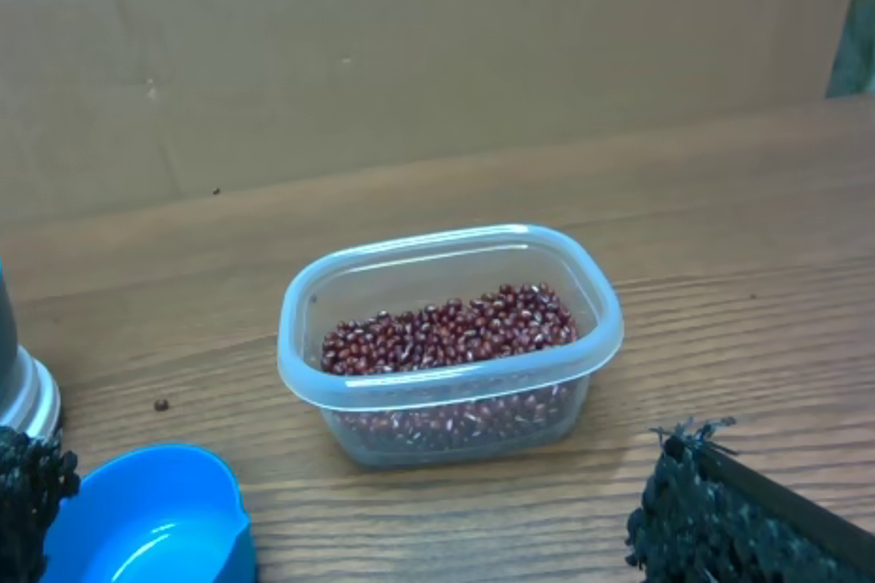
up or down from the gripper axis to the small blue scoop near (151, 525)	down
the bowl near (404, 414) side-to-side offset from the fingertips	right by 19 millimetres
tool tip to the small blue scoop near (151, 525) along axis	132 millimetres
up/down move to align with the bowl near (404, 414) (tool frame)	down by 109 millimetres
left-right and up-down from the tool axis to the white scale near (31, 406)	left by 187 millimetres / down by 157 millimetres
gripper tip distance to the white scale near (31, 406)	317 millimetres
